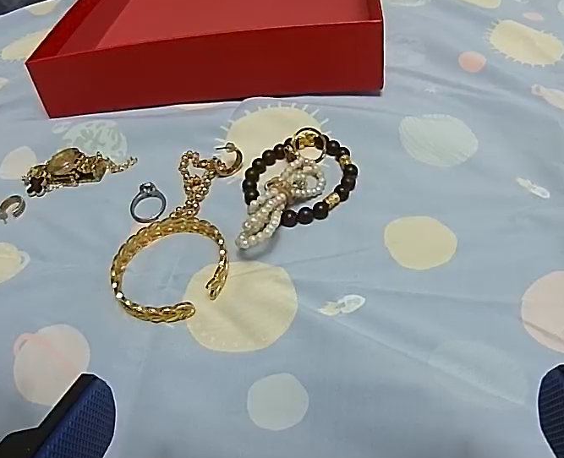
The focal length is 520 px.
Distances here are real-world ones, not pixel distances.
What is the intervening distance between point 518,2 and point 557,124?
186mm

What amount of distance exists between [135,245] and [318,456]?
141 millimetres

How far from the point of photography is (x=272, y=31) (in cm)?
29.3

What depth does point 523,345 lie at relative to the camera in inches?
7.86

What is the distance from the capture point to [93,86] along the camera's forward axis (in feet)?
1.077

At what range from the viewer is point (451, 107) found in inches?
12.19

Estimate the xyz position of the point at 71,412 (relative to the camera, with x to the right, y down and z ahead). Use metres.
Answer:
(-0.042, 0.036, 0.092)

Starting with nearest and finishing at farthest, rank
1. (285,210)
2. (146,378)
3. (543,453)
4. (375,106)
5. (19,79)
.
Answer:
(543,453), (146,378), (285,210), (375,106), (19,79)

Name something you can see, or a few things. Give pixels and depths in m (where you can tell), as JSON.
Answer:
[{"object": "gold chain", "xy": [199, 180]}, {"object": "small hoop earring", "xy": [11, 207]}, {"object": "gold watch", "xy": [68, 167], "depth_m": 0.296}, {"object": "empty red box", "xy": [221, 57], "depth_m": 0.308}, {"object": "gold bangle", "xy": [170, 273]}, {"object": "silver ring", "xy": [150, 201]}]

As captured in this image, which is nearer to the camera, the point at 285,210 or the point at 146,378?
the point at 146,378

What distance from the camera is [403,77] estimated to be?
13.21 inches

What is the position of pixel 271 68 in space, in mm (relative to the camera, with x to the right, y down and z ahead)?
(-7, -99, 313)

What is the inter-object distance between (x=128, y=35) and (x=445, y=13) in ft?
0.899

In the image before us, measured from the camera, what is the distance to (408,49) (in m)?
0.358

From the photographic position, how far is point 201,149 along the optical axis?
1.004ft

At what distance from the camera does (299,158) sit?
11.34 inches

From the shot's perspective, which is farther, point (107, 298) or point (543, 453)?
point (107, 298)

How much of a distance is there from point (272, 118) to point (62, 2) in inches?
13.85
